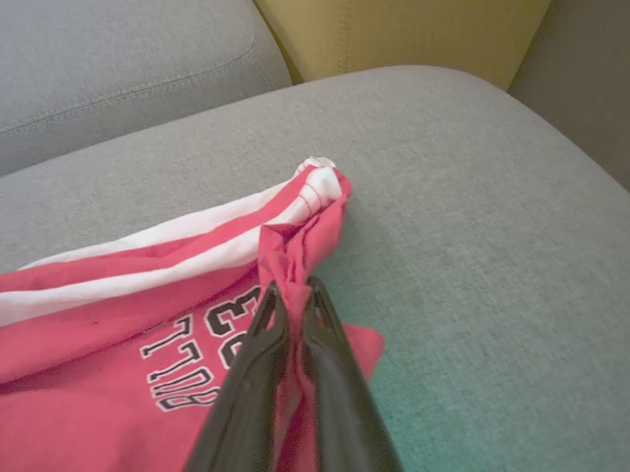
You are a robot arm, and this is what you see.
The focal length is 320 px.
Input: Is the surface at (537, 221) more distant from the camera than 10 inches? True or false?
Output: False
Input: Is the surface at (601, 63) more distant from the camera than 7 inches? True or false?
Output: True
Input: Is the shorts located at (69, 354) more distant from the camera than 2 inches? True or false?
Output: True
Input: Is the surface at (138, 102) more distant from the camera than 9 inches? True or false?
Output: True
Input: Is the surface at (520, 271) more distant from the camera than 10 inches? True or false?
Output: False
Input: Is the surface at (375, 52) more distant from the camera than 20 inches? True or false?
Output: False
